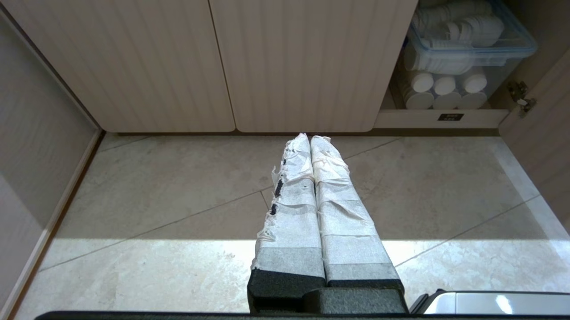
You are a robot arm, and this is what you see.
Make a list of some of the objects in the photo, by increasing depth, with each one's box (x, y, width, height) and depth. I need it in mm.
beige wooden cabinet: [2, 0, 415, 132], 717 mm
clear plastic storage box: [392, 0, 145, 110], 741 mm
white paper cup: [446, 22, 14, 18], 807 mm
white paper cup: [458, 21, 15, 23], 811 mm
white paper cup: [403, 42, 16, 29], 814 mm
white paper cup: [459, 67, 28, 26], 828 mm
white paper cup: [407, 71, 27, 21], 835 mm
white paper cup: [433, 75, 23, 21], 844 mm
white paper cup: [458, 92, 29, 17], 889 mm
white paper cup: [433, 91, 29, 19], 891 mm
white paper cup: [404, 92, 30, 18], 895 mm

